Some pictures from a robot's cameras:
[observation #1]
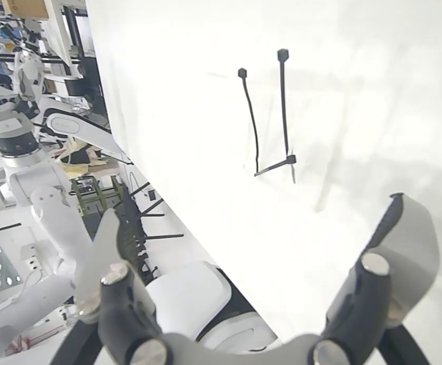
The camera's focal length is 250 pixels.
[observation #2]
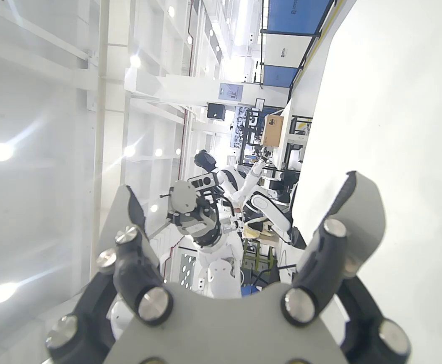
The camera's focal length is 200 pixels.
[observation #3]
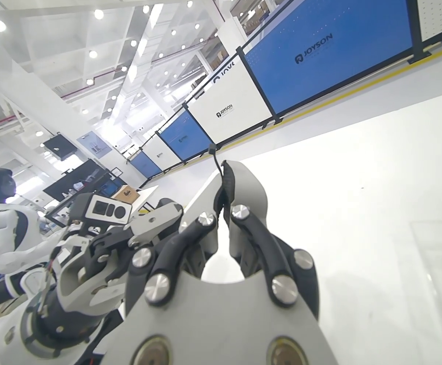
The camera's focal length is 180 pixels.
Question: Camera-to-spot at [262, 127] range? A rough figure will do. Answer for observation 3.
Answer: ~96 inches.

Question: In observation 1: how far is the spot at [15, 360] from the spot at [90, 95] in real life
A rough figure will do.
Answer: ~99 inches.

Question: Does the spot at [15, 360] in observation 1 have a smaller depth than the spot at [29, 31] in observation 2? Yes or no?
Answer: Yes.

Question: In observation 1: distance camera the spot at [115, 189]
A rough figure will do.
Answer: ~149 inches.

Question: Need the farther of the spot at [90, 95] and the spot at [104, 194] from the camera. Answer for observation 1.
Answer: The spot at [104, 194].

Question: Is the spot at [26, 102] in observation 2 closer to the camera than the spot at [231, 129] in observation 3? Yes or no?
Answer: No.

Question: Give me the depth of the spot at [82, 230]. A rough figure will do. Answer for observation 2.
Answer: ~189 inches.

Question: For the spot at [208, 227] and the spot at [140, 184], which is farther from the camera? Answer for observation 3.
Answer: The spot at [140, 184].

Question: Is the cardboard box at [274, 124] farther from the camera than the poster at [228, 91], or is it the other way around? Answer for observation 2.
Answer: The poster.

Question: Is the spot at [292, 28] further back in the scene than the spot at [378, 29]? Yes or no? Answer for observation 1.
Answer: Yes.

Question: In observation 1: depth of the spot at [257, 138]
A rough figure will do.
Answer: ~8 inches.

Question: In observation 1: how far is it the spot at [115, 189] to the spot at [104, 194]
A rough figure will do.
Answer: ~6 inches.

